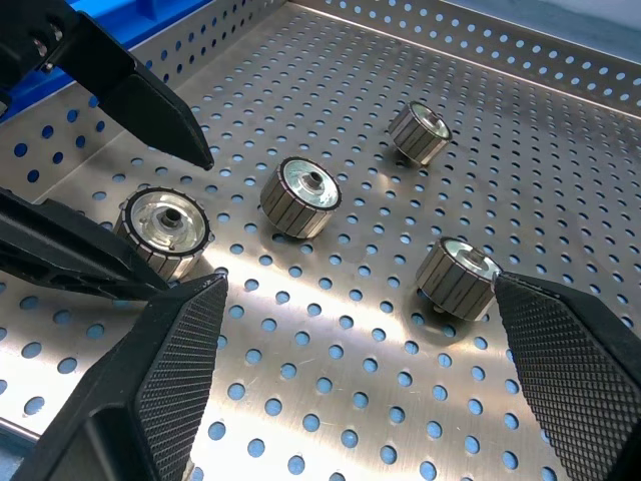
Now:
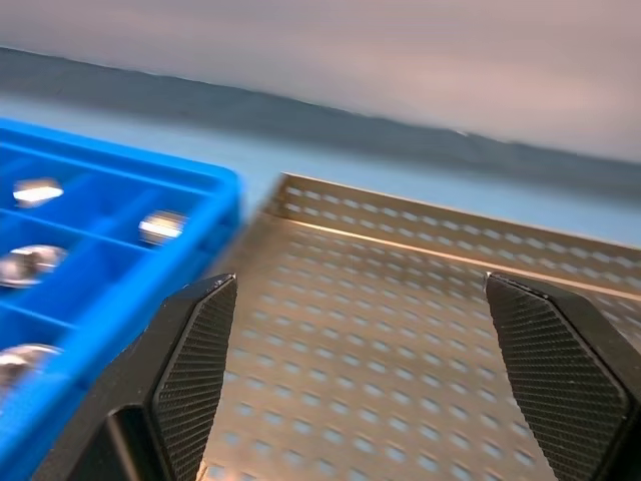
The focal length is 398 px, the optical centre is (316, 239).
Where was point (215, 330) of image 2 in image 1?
on the gripper
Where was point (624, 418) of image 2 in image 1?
on the gripper
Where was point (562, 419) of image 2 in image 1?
on the gripper
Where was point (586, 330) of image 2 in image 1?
on the gripper
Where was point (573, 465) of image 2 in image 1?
on the gripper
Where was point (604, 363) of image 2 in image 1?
on the gripper
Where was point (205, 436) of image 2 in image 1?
on the gripper
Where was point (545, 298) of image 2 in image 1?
on the gripper
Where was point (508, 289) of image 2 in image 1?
on the gripper
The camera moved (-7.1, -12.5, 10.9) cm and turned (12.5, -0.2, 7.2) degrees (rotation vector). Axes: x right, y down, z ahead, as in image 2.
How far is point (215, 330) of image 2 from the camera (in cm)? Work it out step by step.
In image 1: it moves with the camera, so can't triangulate
Depth by eye ≈ 8.6 cm
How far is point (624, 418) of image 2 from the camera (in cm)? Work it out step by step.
In image 1: it moves with the camera, so can't triangulate
Depth by eye ≈ 5.9 cm
